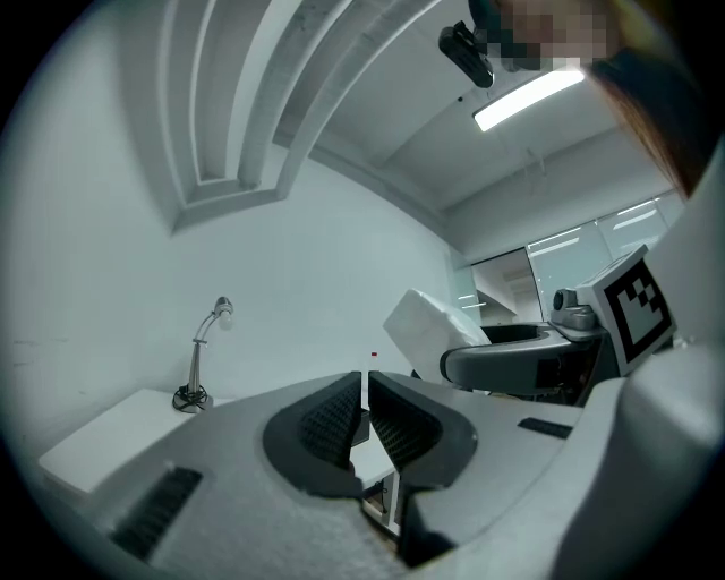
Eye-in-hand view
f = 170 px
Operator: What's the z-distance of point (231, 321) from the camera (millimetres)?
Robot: 435 millimetres
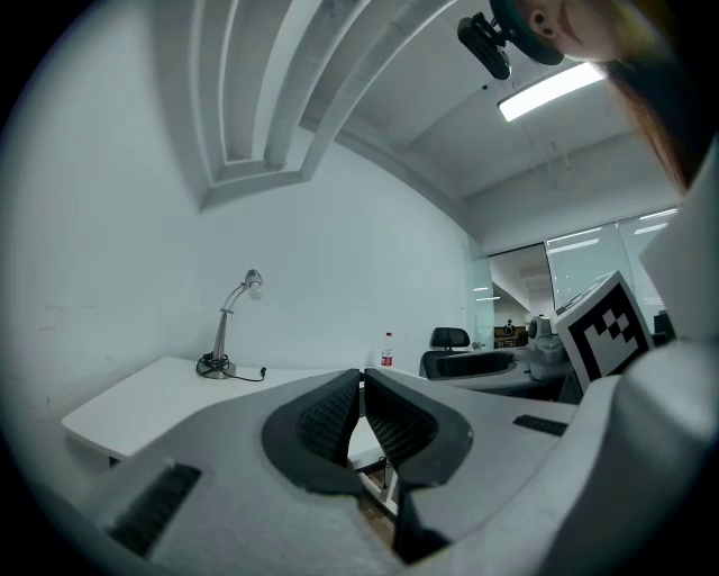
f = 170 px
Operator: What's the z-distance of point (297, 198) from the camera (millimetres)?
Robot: 919 millimetres
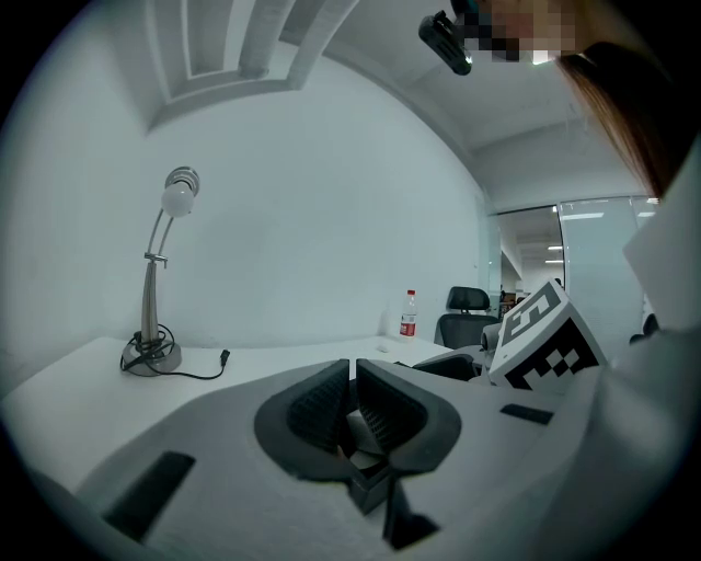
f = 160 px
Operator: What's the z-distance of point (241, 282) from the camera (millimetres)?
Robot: 452 millimetres
